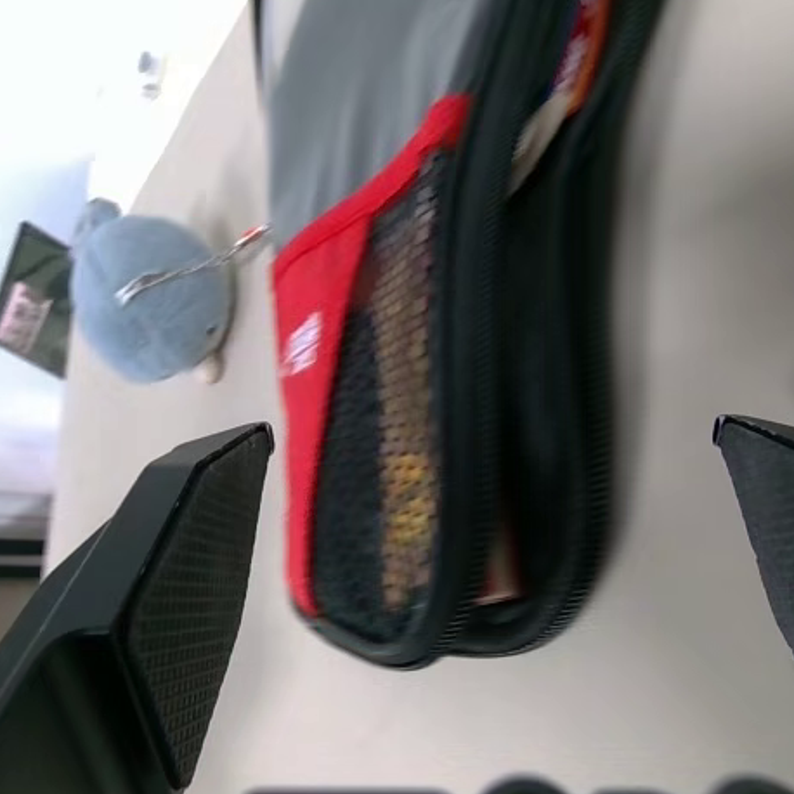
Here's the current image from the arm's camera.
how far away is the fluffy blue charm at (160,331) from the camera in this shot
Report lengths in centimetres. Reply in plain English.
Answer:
Along the camera's viewing axis, the fluffy blue charm at (160,331) is 32.5 centimetres out.
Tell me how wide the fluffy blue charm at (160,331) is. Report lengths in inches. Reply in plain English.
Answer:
In reality, the fluffy blue charm at (160,331) is 3.1 inches wide.
